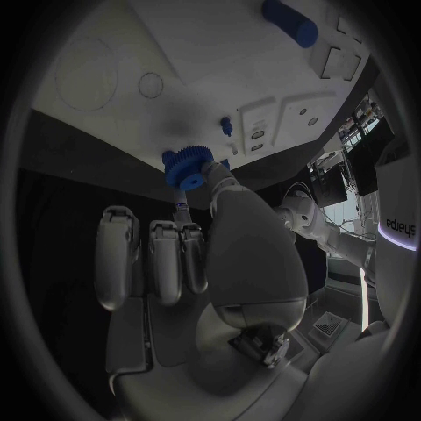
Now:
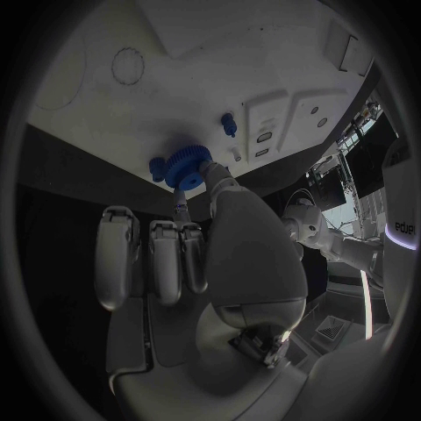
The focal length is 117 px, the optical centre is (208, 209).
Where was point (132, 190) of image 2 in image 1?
[145, 178]
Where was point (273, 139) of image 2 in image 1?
[266, 136]
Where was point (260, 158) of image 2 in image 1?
[256, 152]
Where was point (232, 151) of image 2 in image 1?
[231, 146]
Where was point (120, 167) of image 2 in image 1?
[137, 158]
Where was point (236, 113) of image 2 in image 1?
[232, 117]
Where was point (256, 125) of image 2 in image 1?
[249, 126]
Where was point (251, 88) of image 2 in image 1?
[244, 97]
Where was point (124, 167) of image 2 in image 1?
[140, 158]
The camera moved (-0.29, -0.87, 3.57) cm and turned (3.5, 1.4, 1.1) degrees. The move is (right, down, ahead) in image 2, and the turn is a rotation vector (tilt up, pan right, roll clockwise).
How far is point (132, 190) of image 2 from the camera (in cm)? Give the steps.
Match in image 1: (145, 178)
Lens distortion: too large to triangulate
Estimated depth ≈ 18.0 cm
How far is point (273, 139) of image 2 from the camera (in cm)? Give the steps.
Match in image 1: (266, 136)
Lens distortion: too large to triangulate
Estimated depth ≈ 15.4 cm
